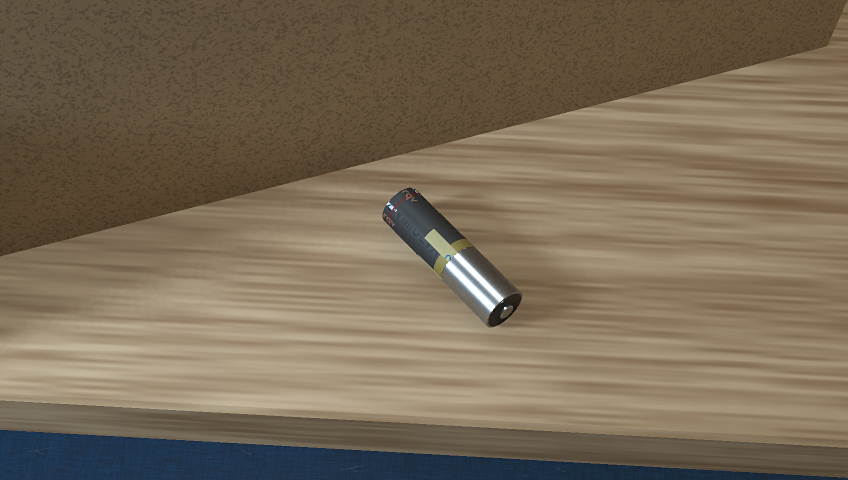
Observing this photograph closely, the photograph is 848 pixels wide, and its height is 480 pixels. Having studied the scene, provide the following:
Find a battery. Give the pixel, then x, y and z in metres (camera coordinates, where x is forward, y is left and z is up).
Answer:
[452, 257], at (0.396, -0.011, -0.007)

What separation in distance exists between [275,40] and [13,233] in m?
0.13

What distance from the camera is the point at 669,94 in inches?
18.53

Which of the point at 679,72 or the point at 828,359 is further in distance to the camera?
the point at 679,72

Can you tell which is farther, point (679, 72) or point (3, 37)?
point (679, 72)

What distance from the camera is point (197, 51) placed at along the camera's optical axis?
0.37 metres

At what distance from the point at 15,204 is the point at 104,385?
0.259ft

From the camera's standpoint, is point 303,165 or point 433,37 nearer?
point 433,37

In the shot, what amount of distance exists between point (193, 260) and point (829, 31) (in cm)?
30.9

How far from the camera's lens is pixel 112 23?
34.4cm

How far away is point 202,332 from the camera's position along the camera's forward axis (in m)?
0.40

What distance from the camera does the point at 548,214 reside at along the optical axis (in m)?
0.43

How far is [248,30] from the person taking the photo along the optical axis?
366 millimetres

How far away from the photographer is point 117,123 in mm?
380

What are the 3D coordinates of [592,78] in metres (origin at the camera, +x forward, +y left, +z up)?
(0.451, -0.074, 0.071)

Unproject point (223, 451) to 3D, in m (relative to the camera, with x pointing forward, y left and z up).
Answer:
(1.147, 0.223, -0.236)

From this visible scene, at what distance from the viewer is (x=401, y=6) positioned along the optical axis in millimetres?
381

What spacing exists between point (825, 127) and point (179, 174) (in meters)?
0.28
